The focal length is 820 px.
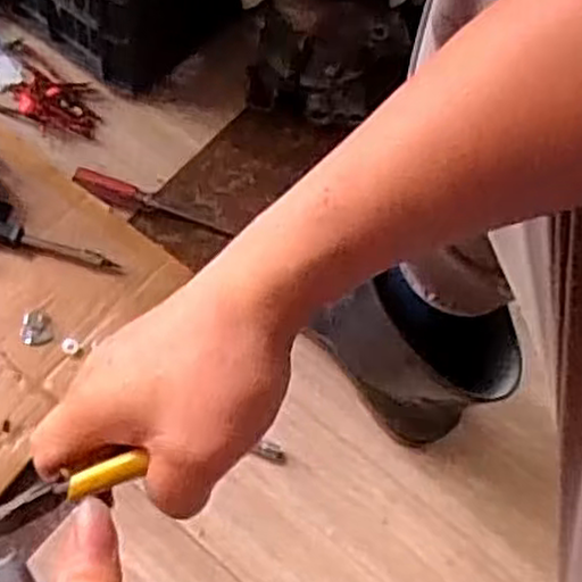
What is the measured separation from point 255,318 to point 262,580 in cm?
42.8

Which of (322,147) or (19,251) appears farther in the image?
(322,147)

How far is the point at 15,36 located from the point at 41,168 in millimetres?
186

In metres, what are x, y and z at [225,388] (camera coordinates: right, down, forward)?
(-0.024, 0.035, 0.297)

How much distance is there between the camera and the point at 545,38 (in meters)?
0.278

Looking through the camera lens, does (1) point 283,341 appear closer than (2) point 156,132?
Yes

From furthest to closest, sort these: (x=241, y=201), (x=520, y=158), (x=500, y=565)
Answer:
1. (x=241, y=201)
2. (x=500, y=565)
3. (x=520, y=158)

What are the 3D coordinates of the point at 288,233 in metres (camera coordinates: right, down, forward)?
(-0.002, -0.021, 0.299)

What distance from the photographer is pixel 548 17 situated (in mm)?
281

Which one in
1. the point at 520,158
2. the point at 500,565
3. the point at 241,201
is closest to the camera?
the point at 520,158

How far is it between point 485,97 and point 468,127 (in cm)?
1.1

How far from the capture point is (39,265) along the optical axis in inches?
28.50

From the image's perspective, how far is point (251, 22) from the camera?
908 mm

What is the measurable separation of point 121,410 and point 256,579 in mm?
404

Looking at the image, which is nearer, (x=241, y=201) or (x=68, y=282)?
(x=68, y=282)

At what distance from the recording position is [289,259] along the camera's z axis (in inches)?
11.66

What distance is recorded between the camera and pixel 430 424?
0.690 metres

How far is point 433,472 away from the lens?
730 mm

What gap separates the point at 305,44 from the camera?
0.752 metres

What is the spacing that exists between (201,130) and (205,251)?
0.139m

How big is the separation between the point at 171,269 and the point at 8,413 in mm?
193

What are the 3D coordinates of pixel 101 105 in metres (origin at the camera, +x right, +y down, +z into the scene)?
(-0.196, -0.192, 0.821)

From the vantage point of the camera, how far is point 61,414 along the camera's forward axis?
12.74 inches
